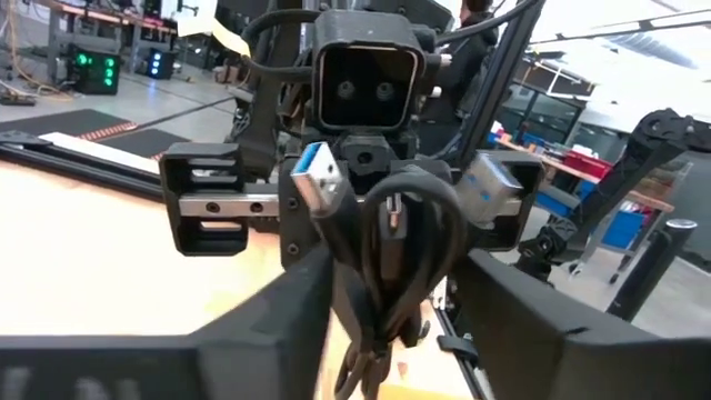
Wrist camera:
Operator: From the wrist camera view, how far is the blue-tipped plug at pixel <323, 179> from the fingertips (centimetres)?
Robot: 3.6 cm
